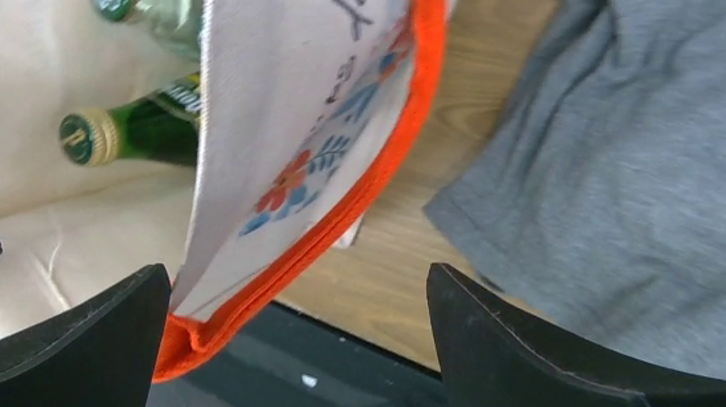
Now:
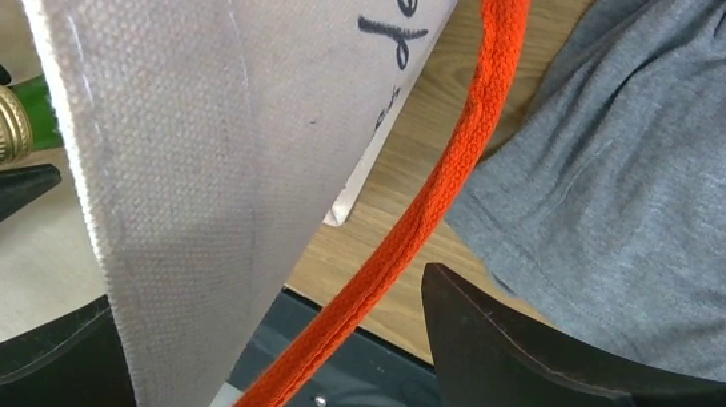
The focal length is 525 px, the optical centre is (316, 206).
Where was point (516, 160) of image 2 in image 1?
[486, 171]
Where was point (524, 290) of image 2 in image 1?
[503, 281]
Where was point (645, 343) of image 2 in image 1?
[601, 307]
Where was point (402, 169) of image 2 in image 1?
[397, 194]
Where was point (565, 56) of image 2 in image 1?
[515, 92]
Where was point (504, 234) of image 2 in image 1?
[482, 234]
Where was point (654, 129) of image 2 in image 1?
[585, 137]
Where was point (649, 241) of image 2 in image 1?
[592, 222]
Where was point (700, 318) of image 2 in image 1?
[637, 277]
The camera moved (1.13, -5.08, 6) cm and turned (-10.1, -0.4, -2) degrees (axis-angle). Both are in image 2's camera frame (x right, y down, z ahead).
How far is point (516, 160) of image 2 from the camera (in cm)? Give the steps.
In image 1: (486, 171)
Lens distortion: small
With the camera's turn undone = (486, 171) rotated by (10.1, 0.4, 2) degrees = (498, 82)
Shift in y = 82 - 160 = -78 px
Pixels from centre = 82 - 206 = -124 px
Depth = (focal length * move down - pixels from centre * move ahead) / shift = (525 * (-5.08) - (-124) * 6) / (-78) = (-2667 - (-744)) / (-78) = -1923 / (-78) = 24.7 cm
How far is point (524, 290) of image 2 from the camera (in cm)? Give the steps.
In image 1: (503, 281)
Lens distortion: small
With the camera's turn undone = (503, 281) rotated by (10.1, 0.4, 2) degrees = (504, 195)
Shift in y = 195 - 290 = -95 px
Pixels from centre = 195 - 206 = -11 px
Depth = (focal length * move down - pixels from centre * move ahead) / shift = (525 * (-5.08) - (-11) * 6) / (-95) = (-2667 - (-66)) / (-95) = -2601 / (-95) = 27.4 cm
